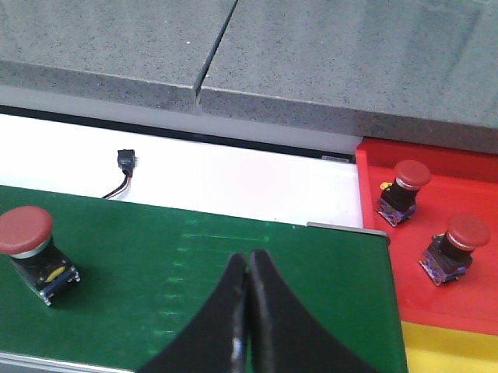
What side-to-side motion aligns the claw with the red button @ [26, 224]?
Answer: Approximately 15.7 cm to the left.
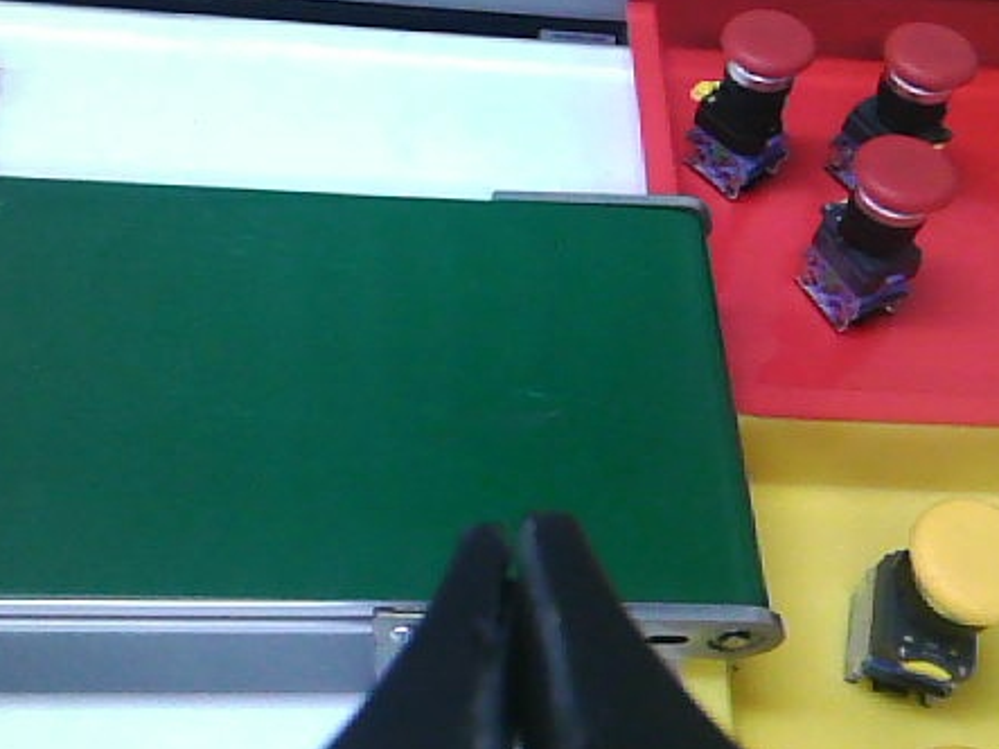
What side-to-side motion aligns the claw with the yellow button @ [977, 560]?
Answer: Approximately 12.6 cm to the right.
